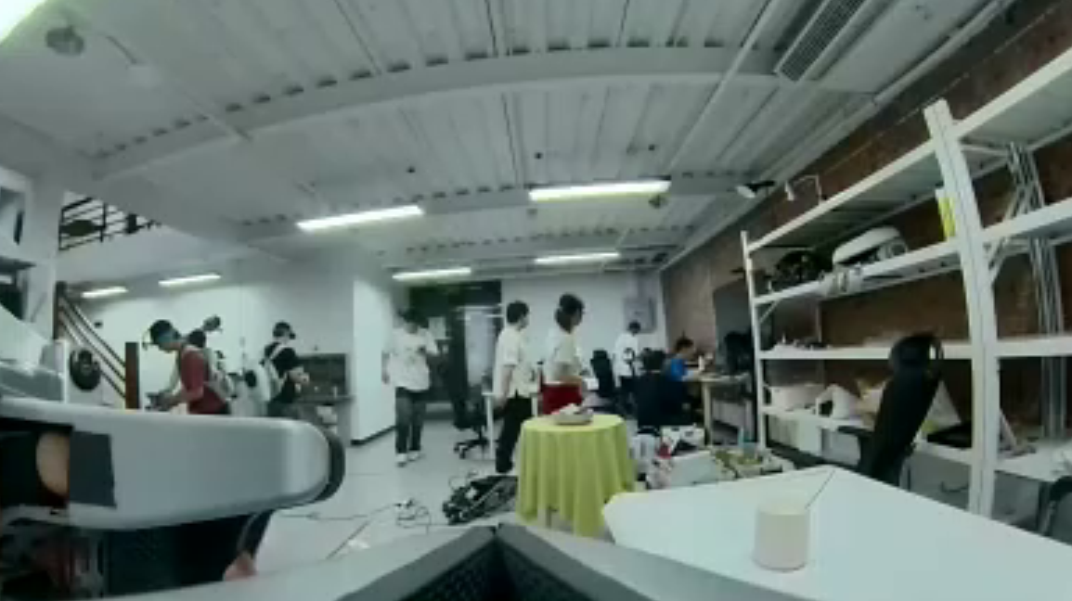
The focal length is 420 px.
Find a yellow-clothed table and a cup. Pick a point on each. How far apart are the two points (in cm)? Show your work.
Yellow-clothed table: pixel (566, 466), depth ≈ 218.4 cm
Cup: pixel (781, 535), depth ≈ 51.6 cm
Gap across the image ≈ 47.2 cm
Depth gap = 218.4 − 51.6 = 166.8 cm
Straight-line distance = √(gap across the image² + depth gap²) = √(47.2² + 166.8²) = 173.3 cm
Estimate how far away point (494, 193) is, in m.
4.420
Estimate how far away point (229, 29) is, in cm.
179.3
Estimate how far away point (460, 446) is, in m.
4.963
